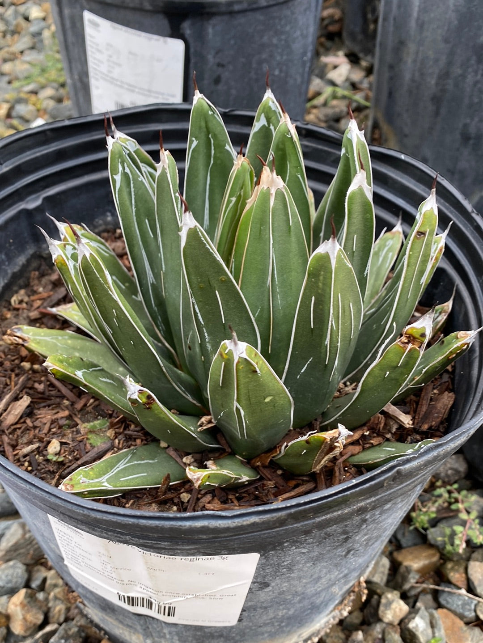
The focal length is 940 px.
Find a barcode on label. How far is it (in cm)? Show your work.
Location: (148, 604)
Edge pixels: (117, 595), (175, 611)
Size in pixels = sqrt((175 - 117)^2 + (611 - 595)^2) = 60 px
Actual size ≈ 3.1 cm
Depth = focal length * actual size / size in pixels = 940 * 3.1 / 60 = 48.6 cm
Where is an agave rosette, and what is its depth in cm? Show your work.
Location: (243, 307)
Edge pixels: (53, 371), (442, 240)
Size in pixels = sqrt((442 - 53)^2 + (371 - 240)^2) = 410 px
Actual size ≈ 20.2 cm
Depth = focal length * actual size / size in pixels = 940 * 20.2 / 410 = 46.3 cm
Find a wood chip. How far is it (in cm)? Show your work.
Location: (90, 457)
Edge pixels: (62, 474), (112, 443)
Size in pixels = sqrt((112 - 62)^2 + (474 - 443)^2) = 59 px
Actual size ≈ 3.2 cm
Depth = focal length * actual size / size in pixels = 940 * 3.2 / 59 = 51.0 cm
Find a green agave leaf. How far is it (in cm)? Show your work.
Location: (170, 246)
Edge pixels: (163, 149), (186, 369)
Size in pixels = sqrt((186 - 163)^2 + (369 - 149)^2) = 221 px
Actual size ≈ 11.2 cm
Depth = focal length * actual size / size in pixels = 940 * 11.2 / 221 = 47.6 cm
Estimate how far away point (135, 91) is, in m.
0.725
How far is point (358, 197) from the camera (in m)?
0.451
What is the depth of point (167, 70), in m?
0.706
